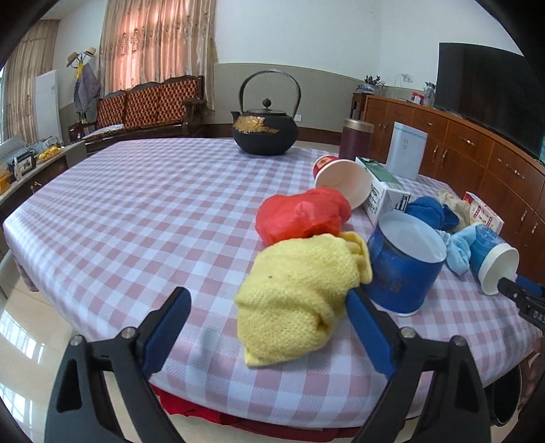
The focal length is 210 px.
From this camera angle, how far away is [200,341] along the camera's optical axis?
0.384 ft

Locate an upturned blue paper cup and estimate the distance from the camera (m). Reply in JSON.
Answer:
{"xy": [402, 262], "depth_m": 0.122}

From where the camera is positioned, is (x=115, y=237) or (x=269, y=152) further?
(x=269, y=152)

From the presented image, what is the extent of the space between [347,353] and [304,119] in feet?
8.777

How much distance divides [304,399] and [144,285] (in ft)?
0.475

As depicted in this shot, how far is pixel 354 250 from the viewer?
0.132 meters

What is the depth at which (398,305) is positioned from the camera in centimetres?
13.3

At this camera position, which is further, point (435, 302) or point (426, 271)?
point (435, 302)

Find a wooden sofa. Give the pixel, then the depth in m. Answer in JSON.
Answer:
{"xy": [143, 106], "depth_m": 1.849}

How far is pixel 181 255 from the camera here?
17.9cm

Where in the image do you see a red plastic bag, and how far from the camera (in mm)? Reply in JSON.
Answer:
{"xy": [300, 215], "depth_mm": 153}

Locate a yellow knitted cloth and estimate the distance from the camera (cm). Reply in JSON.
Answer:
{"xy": [300, 293], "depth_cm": 10.0}

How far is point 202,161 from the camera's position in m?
0.384

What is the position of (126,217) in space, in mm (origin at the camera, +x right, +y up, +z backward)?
(-178, 19, -222)

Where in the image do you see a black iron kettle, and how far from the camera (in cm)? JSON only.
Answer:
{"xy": [264, 133], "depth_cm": 37.0}

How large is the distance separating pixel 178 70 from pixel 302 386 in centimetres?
285.6

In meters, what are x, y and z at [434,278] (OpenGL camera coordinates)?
(0.129, -0.035, -0.118)

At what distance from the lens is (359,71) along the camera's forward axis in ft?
6.071

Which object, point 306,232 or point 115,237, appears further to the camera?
point 115,237

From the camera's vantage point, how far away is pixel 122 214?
0.739ft

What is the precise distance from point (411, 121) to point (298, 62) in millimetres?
1551

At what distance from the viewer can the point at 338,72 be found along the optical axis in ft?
6.184

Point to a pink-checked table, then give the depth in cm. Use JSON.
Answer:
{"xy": [136, 211], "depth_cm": 23.3}
